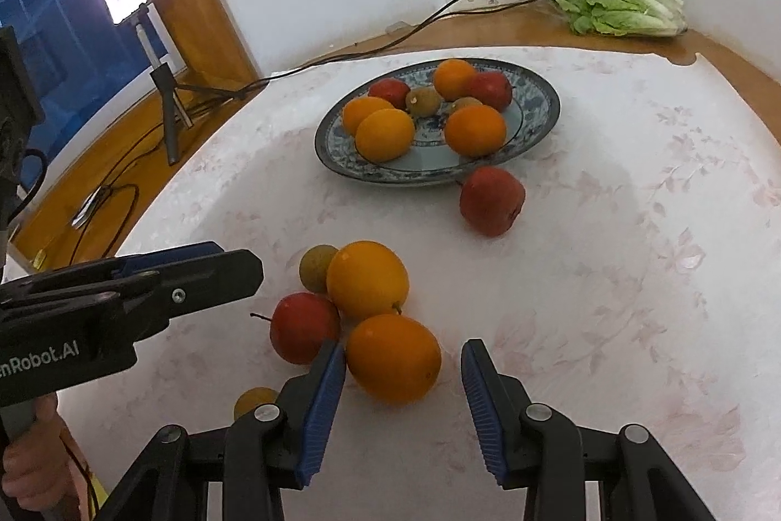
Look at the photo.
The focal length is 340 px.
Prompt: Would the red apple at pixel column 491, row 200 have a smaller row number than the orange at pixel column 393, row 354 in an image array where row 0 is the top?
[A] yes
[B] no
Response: A

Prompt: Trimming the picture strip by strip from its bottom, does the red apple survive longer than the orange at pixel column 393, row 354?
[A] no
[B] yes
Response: B

